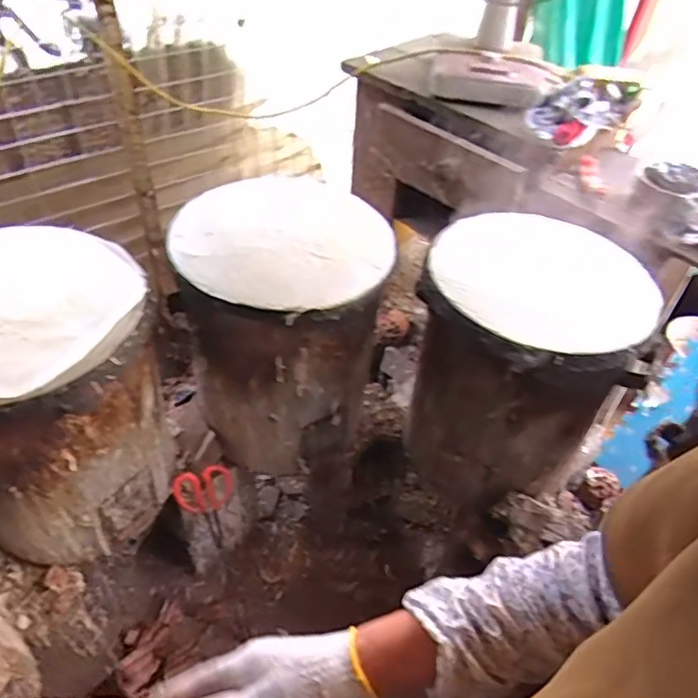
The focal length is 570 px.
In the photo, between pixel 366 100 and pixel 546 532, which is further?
pixel 366 100

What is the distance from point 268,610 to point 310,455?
47.5 centimetres

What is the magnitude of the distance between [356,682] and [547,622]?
5.83 inches

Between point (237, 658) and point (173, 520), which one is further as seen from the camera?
point (173, 520)

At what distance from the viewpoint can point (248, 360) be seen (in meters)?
0.941

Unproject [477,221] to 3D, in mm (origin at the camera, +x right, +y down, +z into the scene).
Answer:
(241, -239, 1071)

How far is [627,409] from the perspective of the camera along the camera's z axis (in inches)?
69.74

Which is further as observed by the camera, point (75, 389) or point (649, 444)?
point (649, 444)

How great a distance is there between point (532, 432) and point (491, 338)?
222mm

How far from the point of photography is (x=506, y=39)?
51.65 inches

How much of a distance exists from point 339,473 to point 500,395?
499mm

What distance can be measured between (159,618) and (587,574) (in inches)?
46.45

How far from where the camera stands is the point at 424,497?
5.269 ft

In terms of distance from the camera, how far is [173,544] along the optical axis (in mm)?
1415

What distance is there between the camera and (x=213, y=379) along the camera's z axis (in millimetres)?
1017

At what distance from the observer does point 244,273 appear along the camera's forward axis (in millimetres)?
877

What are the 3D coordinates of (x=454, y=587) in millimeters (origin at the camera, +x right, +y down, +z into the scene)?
(86, 195, 468)

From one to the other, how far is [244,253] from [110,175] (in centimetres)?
72.1

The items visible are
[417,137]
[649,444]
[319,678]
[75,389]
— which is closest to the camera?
[319,678]

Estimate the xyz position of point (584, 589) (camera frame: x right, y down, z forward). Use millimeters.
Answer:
(175, 179, 425)

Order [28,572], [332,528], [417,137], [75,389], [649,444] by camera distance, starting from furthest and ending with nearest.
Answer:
[332,528], [417,137], [28,572], [649,444], [75,389]

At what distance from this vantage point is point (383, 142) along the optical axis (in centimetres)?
131.5

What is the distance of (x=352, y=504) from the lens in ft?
4.693
